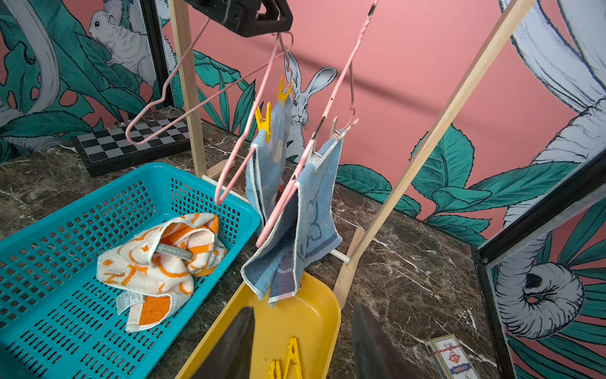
<question>If the white tag @ <129, 297> slid into the clothespin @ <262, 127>, which way would the clothespin get knocked from the camera's view, right or left?</question>
<answer>right</answer>
<question>If a level laser beam moves downward across the image from its top, which of the clothespin or the white tag @ <129, 297> does it cross first?</question>
<answer>the clothespin</answer>
<question>Suppose a toss meant for the clothespin hit the white tag @ <129, 297> instead. Did it go wide to the left or right of the target, as seen by the camera?</question>
<answer>left</answer>
<question>To blur out the part of the orange-patterned towel @ <135, 269> for privacy, which half of the image should I blur, left or right?</question>
<answer>left</answer>
